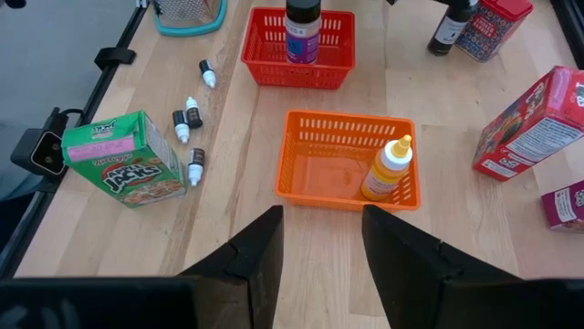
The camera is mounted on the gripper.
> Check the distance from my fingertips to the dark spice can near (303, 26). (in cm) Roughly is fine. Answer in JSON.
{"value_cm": 33}
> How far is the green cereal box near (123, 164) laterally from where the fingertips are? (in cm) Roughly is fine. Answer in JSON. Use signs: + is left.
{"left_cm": 17}
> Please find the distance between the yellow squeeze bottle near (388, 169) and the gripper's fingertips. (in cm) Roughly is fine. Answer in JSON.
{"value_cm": 20}
